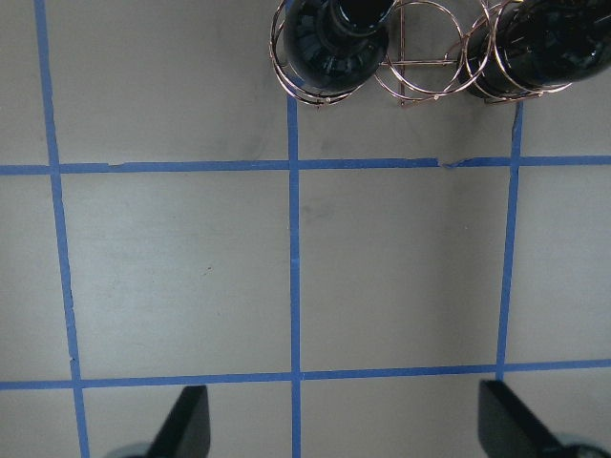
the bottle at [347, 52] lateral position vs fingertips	1.2 cm right.
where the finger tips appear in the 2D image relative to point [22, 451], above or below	Above.
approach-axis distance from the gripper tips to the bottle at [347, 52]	12.6 cm.
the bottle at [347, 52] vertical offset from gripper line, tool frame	15.6 cm up.
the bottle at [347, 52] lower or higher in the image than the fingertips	Higher.
